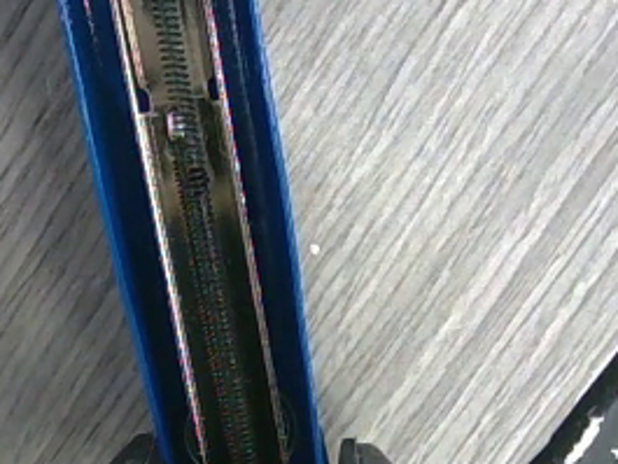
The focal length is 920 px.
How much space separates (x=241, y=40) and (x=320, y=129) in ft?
0.103

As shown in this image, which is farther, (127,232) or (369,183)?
(369,183)

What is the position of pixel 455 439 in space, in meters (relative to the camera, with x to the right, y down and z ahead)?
(0.026, 0.037, 0.162)

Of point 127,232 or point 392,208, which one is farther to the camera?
point 392,208

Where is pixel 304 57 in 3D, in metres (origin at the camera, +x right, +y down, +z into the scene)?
(-0.001, -0.026, 0.144)

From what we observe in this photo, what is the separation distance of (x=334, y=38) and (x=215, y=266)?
0.142 ft

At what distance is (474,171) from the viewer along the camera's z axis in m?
0.153

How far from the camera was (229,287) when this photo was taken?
0.124 metres

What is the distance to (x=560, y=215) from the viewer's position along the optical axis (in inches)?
6.22

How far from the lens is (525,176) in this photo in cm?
15.5

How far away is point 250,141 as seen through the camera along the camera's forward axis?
0.396ft

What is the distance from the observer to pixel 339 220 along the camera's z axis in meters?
0.150

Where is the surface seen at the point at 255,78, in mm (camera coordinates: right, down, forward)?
(-7, -19, 119)

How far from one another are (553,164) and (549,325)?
0.092ft

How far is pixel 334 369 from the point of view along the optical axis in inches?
6.10

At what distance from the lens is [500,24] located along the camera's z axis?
5.89 inches

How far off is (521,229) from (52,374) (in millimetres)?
82

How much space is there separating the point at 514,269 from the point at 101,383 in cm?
7.2

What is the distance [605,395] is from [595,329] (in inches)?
0.52

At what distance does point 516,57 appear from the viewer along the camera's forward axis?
151 mm

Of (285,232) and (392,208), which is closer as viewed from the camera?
(285,232)
